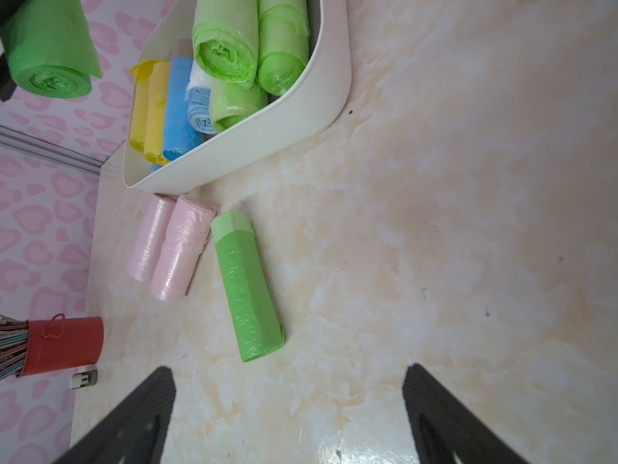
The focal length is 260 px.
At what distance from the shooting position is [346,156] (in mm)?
263

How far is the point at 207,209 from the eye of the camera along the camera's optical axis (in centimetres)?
34.1

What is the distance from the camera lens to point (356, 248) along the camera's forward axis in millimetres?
242

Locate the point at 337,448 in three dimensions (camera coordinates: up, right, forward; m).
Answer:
(-0.169, 0.022, 0.220)

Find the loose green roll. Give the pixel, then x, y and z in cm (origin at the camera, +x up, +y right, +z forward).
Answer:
(247, 289), at (-5.4, -6.3, 25.6)

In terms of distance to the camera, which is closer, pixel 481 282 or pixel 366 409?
pixel 481 282

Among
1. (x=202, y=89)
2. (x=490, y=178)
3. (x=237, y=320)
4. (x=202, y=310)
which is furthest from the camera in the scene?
(x=202, y=310)

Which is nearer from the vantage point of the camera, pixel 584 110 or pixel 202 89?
pixel 584 110

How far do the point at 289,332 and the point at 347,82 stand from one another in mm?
236

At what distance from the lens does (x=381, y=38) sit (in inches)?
10.40

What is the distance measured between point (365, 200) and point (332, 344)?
125 mm

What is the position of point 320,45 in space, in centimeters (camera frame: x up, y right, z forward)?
(13.3, 0.8, 20.2)

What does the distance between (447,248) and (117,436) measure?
21.0 cm

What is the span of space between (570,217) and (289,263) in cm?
21.2

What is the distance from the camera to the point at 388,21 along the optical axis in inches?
10.37

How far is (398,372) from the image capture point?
0.207 meters

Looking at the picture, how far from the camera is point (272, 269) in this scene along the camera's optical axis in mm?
290

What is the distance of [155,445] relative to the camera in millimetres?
79
